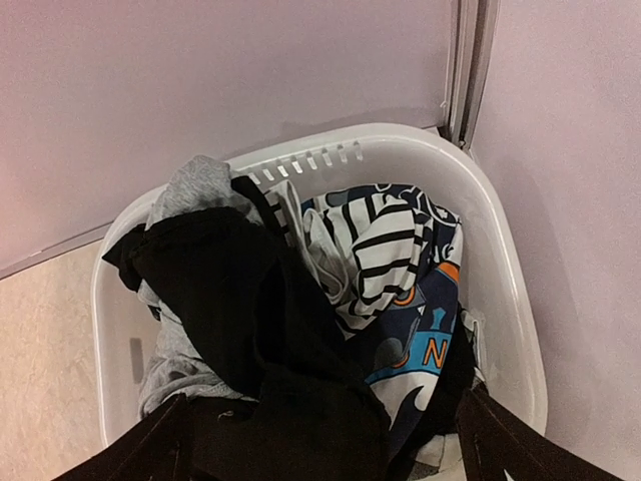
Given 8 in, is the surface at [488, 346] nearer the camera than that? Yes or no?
No
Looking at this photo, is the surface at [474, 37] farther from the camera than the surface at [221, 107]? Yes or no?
No
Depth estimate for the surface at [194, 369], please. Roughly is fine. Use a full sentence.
The image puts the surface at [194, 369] at a depth of 8 in.
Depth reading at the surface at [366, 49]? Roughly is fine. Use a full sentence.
Relative to the camera, the surface at [366, 49] sits at a depth of 11 in.
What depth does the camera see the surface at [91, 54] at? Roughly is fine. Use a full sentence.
The camera depth at the surface at [91, 54] is 8 in.
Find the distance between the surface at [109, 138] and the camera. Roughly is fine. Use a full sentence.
The distance from the camera to the surface at [109, 138] is 12 in.
